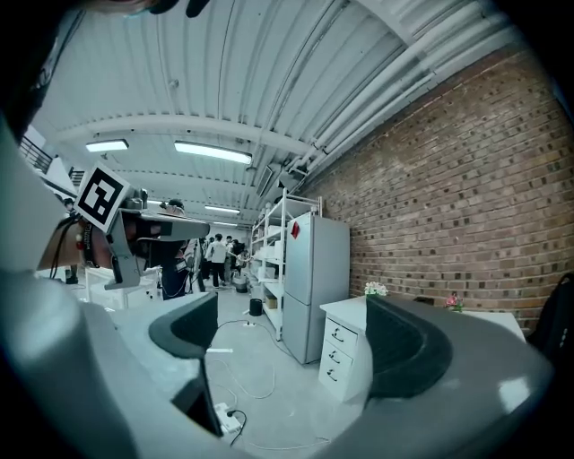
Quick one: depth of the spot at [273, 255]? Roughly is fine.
Around 2.1 m.
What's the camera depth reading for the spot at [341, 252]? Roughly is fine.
The depth is 1.3 m.
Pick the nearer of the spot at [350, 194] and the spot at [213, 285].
the spot at [350, 194]
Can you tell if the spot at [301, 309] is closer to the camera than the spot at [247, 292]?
Yes.
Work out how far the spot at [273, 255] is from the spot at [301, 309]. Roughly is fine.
Around 1.1 m.
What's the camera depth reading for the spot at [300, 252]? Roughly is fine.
I'd estimate 1.3 m.
